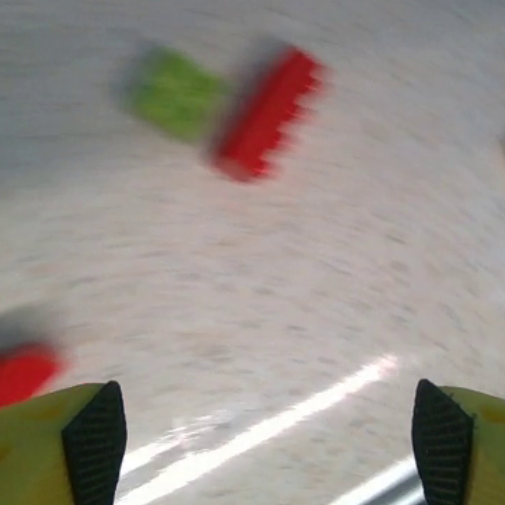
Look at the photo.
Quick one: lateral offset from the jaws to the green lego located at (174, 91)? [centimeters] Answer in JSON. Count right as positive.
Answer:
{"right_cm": -4.3}
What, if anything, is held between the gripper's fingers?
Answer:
Nothing is held between the gripper's fingers.
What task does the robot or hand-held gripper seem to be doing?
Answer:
It seems to be moving over a surface to pick up or sort small toy bricks.
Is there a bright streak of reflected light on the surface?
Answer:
Yes, a bright streak of light reflects off the surface.
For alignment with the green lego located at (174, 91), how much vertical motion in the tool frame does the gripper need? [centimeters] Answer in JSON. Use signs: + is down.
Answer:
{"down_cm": -1.0}
